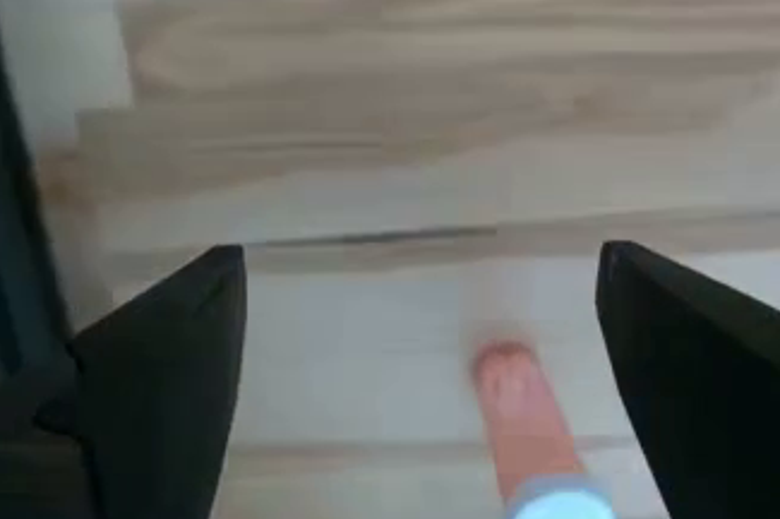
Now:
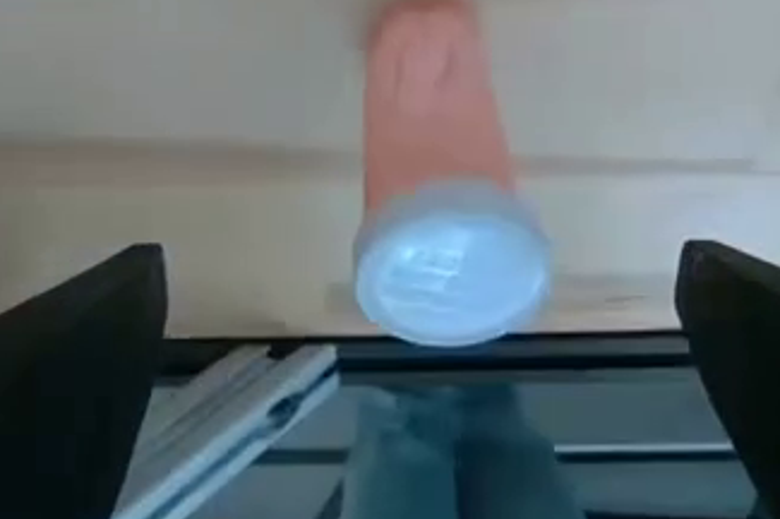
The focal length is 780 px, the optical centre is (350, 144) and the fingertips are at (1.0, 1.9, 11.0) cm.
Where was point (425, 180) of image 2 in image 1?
[538, 473]
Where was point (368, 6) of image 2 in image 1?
[470, 351]
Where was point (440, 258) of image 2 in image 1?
out of view
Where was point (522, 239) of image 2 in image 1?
[596, 503]
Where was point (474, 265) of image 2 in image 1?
out of view
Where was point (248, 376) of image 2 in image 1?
out of view
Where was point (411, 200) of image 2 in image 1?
[531, 485]
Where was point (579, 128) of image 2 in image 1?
[610, 416]
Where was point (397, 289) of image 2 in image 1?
out of view
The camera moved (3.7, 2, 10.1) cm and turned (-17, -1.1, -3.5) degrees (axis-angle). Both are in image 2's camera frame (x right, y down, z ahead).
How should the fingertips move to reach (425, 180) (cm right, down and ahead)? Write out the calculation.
Same point in image 1: (538, 473)
Lens distortion: small
Corrected for the turn = (538, 473) rotated by (17, 1.1, 3.5) degrees = (527, 235)
Parallax in x = 527 - 425 = 102 px
Pixels from centre = 527 - 350 = 177 px
Depth = (focal length * move right - pixels from centre * move ahead) / parallax = (780 * 3.7 - 177 * 10.1) / 102 = (2886 - 1787.7) / 102 = 1098.3 / 102 = 10.8 cm
Right of the camera = (x - centre x) * depth / focal length = (425 - 350) * 10.8 / 780 = 1.0 cm
Down from the camera = (y - centre y) * depth / focal length = (180 - 144) * 10.8 / 780 = 0.5 cm
Offset = (right, down, depth) - fingertips = (1.0, 0.5, 10.8) - (1.0, 1.9, 11.0) = (0.0, -1.4, -0.2) cm
Between the fingers? maybe
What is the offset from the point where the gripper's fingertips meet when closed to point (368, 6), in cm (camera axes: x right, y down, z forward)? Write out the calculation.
Same point in image 1: (470, 351)
Lens distortion: small
Corrected for the turn = (470, 351) rotated by (17, 1.1, 3.5) degrees = (476, 122)
Parallax in y = 122 - 6 = 116 px
Pixels from centre = 122 - 144 = -22 px
Depth = (focal length * move down - pixels from centre * move ahead) / parallax = (780 * 2 - (-22) * 10.1) / 116 = (1560 - (-222.2)) / 116 = 1782.2 / 116 = 15.4 cm
Right of the camera = (x - centre x) * depth / focal length = (368 - 350) * 15.4 / 780 = 0.4 cm
Down from the camera = (y - centre y) * depth / focal length = (6 - 144) * 15.4 / 780 = -2.7 cm
Offset = (right, down, depth) - fingertips = (0.4, -2.7, 15.4) - (1.0, 1.9, 11.0) = (-0.6, -4.6, 4.4) cm
Between the fingers? no
